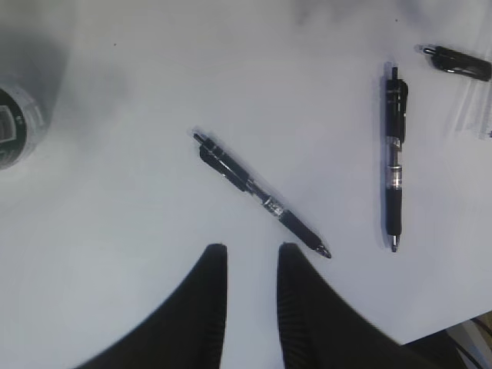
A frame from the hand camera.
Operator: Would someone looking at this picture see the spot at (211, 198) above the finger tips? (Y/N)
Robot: Y
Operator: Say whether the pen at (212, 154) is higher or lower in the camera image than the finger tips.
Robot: higher
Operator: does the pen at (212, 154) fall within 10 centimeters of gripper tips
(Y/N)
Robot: N
